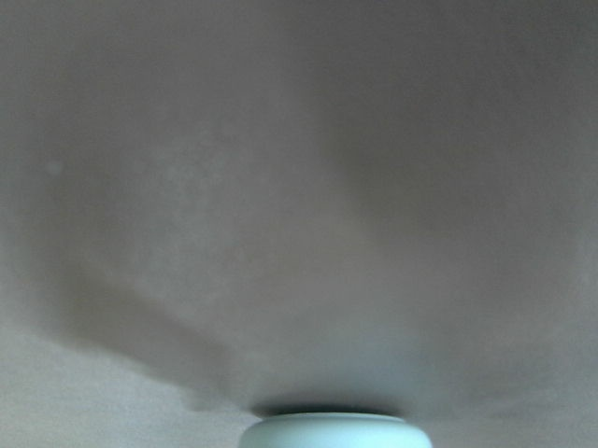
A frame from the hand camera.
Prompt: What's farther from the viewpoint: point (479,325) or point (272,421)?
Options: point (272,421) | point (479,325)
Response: point (272,421)

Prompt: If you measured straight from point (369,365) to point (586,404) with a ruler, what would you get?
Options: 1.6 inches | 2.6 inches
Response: 2.6 inches

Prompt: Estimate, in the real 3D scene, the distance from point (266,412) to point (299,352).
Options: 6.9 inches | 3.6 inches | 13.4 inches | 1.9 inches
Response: 1.9 inches

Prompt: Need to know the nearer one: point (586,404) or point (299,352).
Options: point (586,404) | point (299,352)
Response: point (299,352)

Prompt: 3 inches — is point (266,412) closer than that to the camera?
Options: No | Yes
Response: No

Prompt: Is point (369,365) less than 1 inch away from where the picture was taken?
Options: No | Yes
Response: No

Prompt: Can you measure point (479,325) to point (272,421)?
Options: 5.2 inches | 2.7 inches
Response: 2.7 inches

